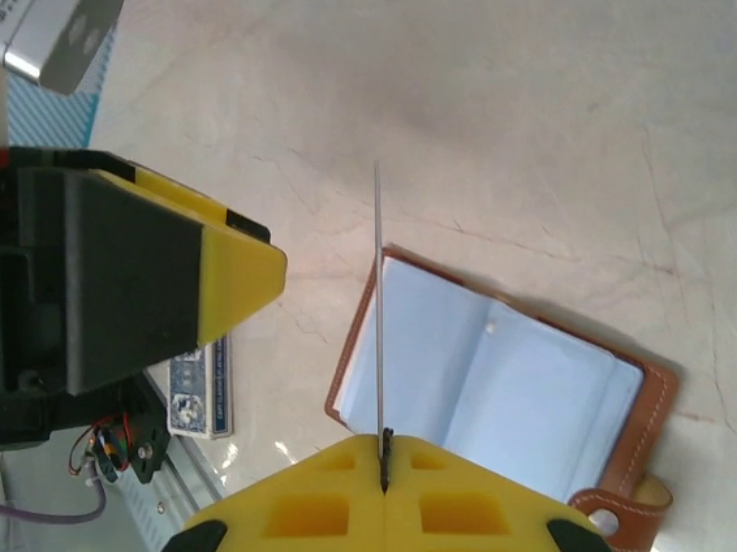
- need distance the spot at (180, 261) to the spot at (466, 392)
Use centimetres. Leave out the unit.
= 14.8
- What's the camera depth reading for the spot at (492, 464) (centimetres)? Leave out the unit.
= 22.5
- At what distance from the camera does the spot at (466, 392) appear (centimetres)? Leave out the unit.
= 23.6
